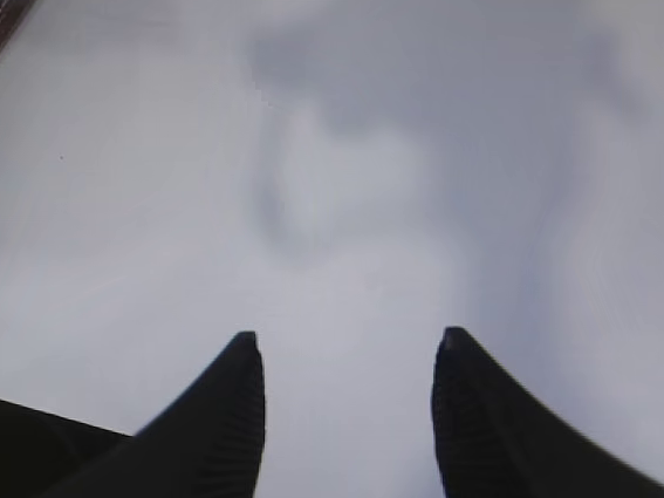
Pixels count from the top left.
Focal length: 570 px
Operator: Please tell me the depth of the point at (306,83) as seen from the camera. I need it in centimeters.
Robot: 27.1 centimeters.
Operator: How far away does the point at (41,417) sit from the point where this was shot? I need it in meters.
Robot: 0.360 meters.
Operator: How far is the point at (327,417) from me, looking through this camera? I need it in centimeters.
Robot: 30.7 centimeters.
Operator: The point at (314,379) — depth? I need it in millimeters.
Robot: 303 millimeters.
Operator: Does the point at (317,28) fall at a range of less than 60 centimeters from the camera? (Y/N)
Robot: Y.
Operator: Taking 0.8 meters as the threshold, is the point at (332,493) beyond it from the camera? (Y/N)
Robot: N.
